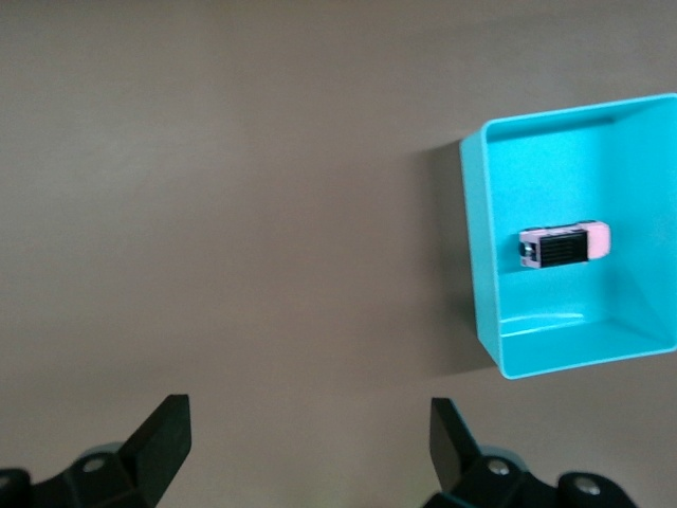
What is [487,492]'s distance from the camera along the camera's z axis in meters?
0.094

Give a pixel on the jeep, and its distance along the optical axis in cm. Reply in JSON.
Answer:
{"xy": [565, 245], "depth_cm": 55.4}

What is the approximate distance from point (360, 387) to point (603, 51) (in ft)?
1.934

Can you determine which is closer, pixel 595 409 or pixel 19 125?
pixel 19 125

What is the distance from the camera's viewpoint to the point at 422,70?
548 mm

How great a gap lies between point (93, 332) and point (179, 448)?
0.534m

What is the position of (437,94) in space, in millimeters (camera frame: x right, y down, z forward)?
(131, -219, 554)

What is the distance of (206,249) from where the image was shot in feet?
1.873

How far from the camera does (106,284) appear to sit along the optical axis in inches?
22.47

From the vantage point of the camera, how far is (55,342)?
58.0 centimetres

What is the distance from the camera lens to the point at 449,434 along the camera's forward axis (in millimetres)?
121

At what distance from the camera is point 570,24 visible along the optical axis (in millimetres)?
549

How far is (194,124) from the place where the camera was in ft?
1.776

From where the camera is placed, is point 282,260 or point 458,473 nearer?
point 458,473

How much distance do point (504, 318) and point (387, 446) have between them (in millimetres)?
270

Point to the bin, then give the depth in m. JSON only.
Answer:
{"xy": [478, 265], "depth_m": 0.558}

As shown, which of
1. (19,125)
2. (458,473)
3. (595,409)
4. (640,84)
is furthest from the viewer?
(595,409)

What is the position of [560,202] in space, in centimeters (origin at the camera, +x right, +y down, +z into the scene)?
(31.9, -7.7, 59.3)

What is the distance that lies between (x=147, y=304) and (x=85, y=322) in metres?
0.093
